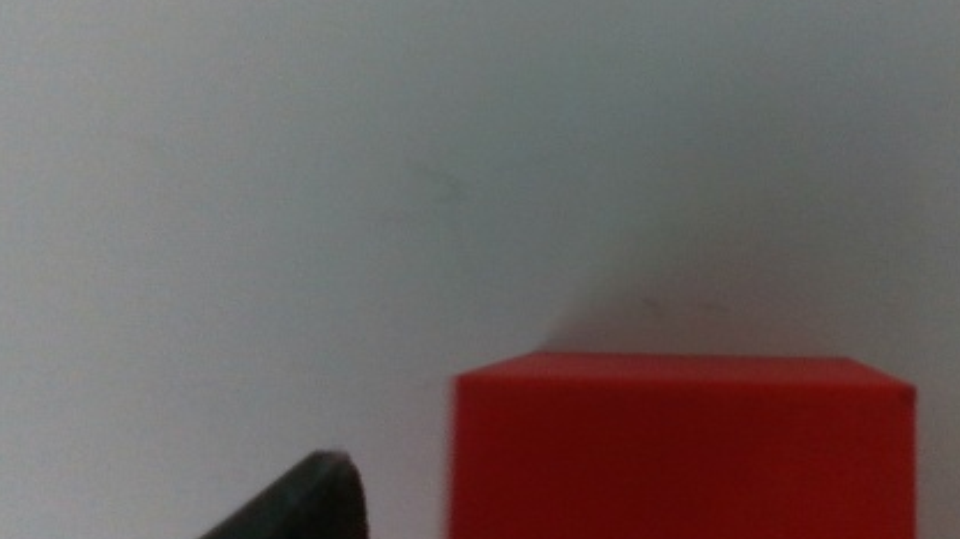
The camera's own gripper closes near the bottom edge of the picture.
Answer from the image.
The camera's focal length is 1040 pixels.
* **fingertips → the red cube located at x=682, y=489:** 0.7 centimeters
